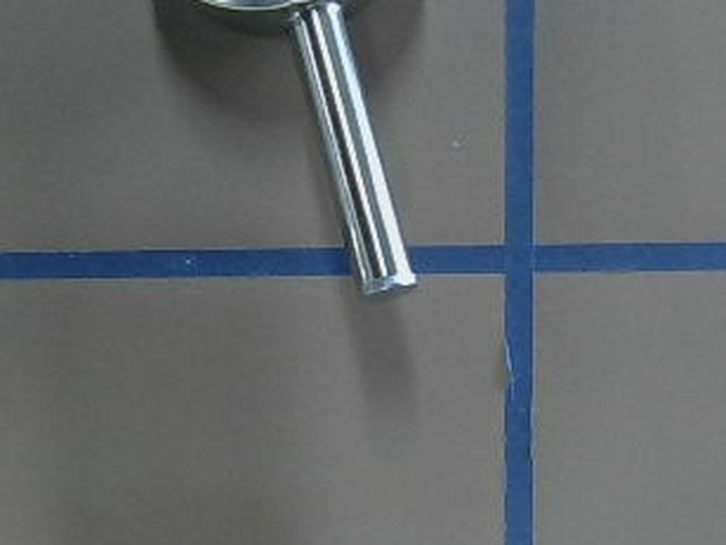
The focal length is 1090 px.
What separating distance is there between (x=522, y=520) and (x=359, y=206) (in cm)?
12.9

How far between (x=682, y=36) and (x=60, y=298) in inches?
9.44

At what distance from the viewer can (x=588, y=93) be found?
39.4cm

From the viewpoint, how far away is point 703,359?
38.4cm

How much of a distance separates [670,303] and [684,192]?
0.128 feet

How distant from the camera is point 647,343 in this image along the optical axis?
1.264 feet

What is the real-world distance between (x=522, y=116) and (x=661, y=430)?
0.121m

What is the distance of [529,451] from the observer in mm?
384

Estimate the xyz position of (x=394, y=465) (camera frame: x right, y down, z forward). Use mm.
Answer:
(11, 69, 385)

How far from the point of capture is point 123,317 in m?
0.394

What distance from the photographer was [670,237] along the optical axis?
388 millimetres

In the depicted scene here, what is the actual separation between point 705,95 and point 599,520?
15.3cm

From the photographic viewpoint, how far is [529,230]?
0.390 meters

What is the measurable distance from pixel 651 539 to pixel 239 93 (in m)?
0.216

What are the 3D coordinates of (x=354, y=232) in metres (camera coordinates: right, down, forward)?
(-0.003, -0.012, 0.340)

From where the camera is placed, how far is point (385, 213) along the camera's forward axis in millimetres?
339

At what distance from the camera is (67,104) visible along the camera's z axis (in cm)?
40.1

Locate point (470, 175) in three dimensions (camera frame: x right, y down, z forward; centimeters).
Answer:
(3.8, -3.4, 39.3)
